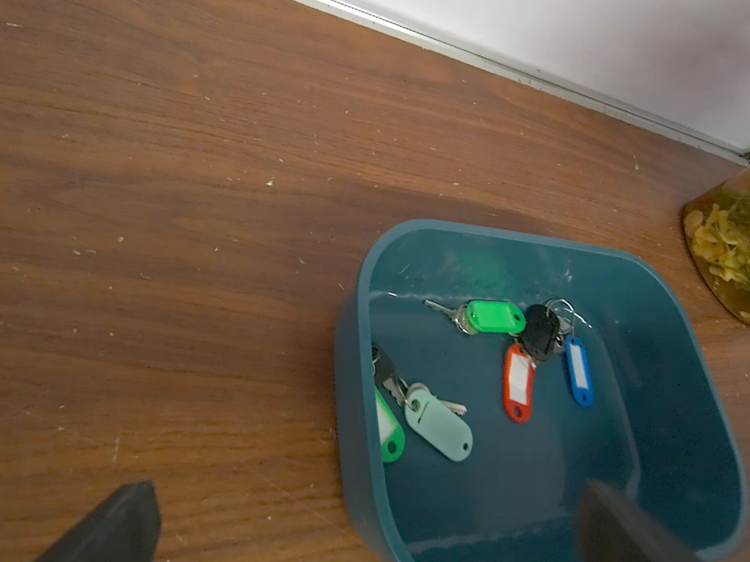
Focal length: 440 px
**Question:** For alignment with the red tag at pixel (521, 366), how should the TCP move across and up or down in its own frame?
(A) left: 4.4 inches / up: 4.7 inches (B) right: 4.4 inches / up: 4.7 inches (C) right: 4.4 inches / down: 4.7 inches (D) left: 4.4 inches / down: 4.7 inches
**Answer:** (C) right: 4.4 inches / down: 4.7 inches

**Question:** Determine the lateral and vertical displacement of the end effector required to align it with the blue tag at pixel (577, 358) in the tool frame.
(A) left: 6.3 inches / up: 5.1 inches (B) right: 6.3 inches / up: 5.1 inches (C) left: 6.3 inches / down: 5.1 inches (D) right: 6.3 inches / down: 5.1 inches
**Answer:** (D) right: 6.3 inches / down: 5.1 inches

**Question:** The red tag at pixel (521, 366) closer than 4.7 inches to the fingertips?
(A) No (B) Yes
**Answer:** (A) No

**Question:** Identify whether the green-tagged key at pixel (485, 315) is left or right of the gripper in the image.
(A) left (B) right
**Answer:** (B) right

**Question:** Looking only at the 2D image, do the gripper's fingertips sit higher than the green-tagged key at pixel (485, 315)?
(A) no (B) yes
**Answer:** (A) no

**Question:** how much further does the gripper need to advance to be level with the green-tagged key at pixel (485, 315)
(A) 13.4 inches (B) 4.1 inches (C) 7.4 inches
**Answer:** (C) 7.4 inches

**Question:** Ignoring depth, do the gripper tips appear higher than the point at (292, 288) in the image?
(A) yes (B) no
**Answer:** (B) no

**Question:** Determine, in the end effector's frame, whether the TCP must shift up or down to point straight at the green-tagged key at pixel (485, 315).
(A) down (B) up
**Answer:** (A) down

